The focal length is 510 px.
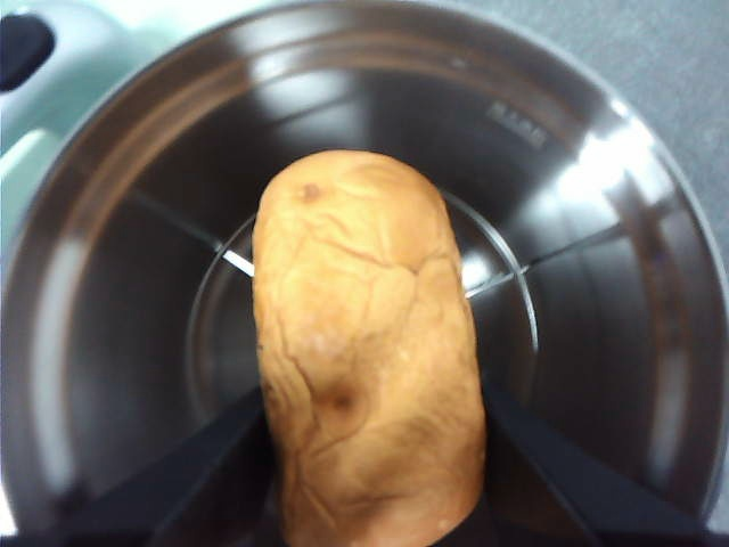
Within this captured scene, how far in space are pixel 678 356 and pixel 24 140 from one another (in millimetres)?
186

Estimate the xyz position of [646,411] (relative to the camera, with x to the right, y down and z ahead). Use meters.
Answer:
(0.064, 0.033, 0.122)

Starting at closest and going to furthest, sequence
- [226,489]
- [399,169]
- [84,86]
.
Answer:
[226,489]
[399,169]
[84,86]

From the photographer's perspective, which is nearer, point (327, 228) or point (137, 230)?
point (327, 228)

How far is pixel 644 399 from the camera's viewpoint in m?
0.12

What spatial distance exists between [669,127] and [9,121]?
284 millimetres

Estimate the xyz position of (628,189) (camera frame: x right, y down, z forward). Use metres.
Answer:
(0.060, -0.019, 0.121)

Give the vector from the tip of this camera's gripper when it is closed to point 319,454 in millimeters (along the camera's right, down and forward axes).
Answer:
(-11, 4, -29)

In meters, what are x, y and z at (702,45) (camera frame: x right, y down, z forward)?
(0.176, -0.122, 0.275)

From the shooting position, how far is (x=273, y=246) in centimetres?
10.4

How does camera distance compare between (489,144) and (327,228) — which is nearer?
(327,228)

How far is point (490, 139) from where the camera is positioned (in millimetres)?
131

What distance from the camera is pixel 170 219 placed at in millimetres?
133

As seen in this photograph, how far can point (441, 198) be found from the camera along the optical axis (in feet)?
0.39

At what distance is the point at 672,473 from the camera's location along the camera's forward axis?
0.11 metres

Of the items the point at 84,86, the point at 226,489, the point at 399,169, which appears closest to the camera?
the point at 226,489

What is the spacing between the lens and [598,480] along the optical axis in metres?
0.08

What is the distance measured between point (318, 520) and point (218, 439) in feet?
0.08

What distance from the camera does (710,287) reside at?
0.11 m

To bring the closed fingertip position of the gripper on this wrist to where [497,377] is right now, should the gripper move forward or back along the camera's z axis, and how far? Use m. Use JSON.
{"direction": "forward", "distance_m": 0.043}

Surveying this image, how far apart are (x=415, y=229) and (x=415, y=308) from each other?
0.056 feet

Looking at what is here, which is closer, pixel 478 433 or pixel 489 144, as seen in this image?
pixel 478 433

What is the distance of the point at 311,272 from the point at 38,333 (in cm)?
6.2

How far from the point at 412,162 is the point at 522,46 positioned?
40mm

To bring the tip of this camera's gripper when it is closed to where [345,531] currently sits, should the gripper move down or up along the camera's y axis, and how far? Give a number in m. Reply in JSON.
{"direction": "down", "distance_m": 0.017}

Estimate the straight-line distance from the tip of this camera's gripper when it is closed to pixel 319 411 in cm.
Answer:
3.0

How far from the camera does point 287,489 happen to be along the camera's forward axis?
0.10 meters
